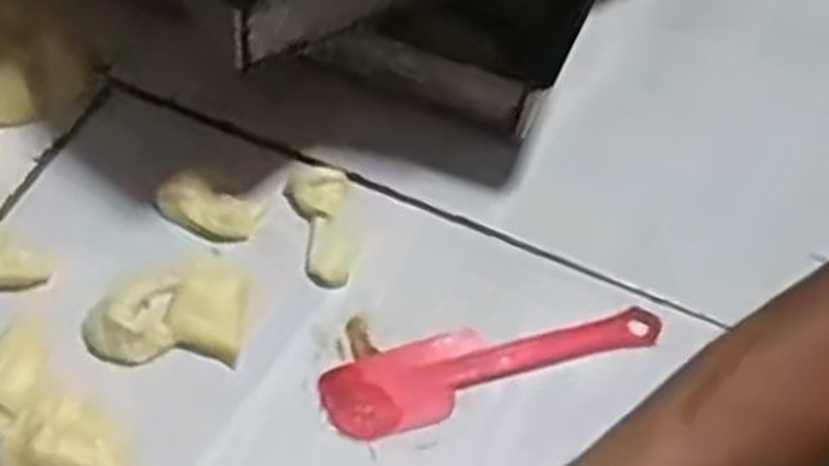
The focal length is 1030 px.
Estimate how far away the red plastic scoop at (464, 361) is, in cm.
58.5
